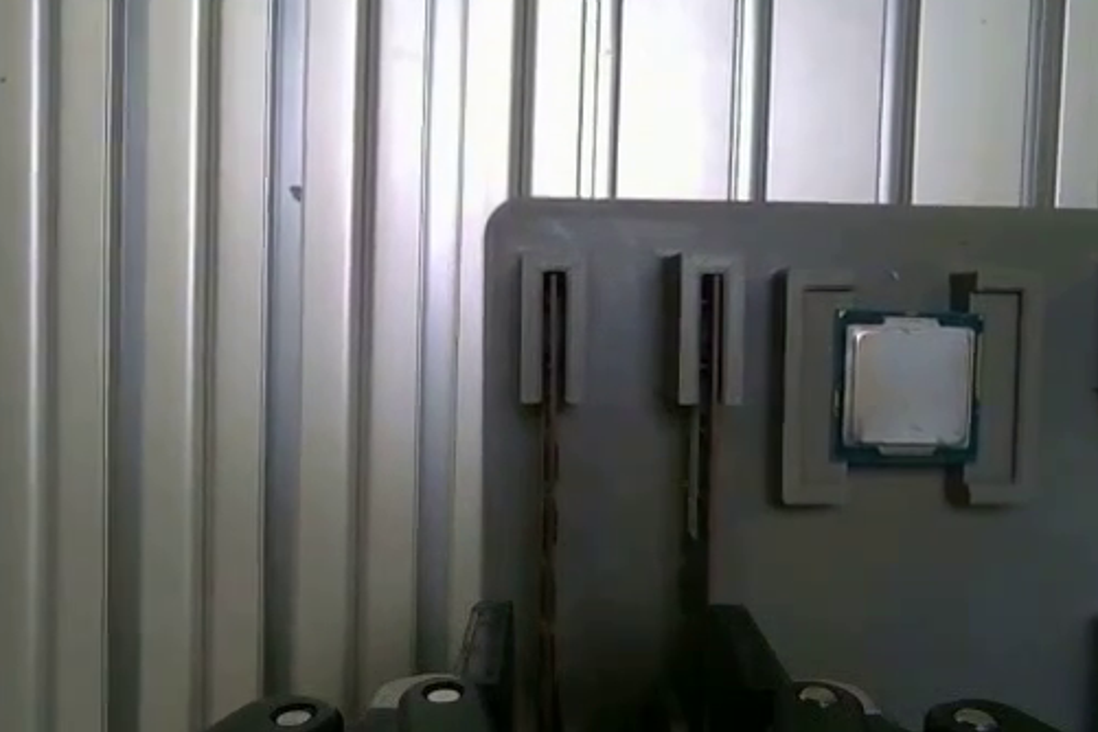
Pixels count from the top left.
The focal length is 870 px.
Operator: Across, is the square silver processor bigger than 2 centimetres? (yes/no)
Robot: Yes.
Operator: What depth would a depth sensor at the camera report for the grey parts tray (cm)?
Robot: 22.5 centimetres.
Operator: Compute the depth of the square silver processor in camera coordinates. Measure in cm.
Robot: 21.0 centimetres.
